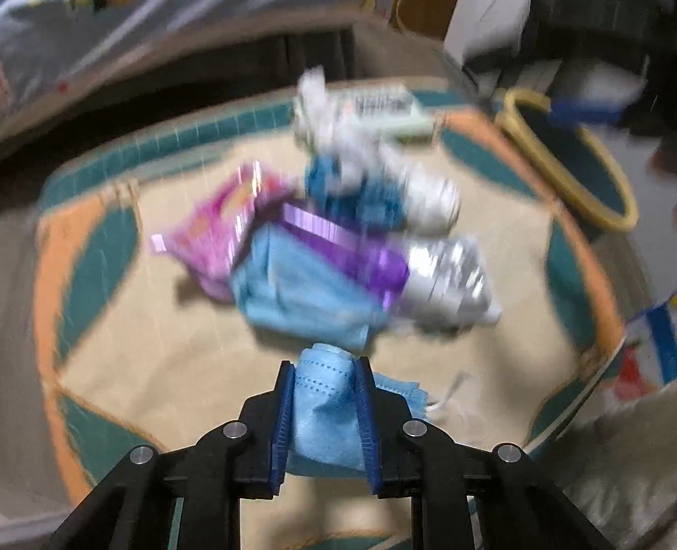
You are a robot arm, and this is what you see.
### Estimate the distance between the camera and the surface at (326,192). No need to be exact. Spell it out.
Twenty-one centimetres.

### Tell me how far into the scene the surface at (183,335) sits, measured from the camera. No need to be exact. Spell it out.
Eighteen centimetres.

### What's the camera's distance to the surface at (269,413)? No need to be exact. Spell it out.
Eight centimetres.

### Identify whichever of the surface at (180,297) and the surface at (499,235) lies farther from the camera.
The surface at (499,235).

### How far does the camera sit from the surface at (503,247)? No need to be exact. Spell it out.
Twenty-five centimetres.

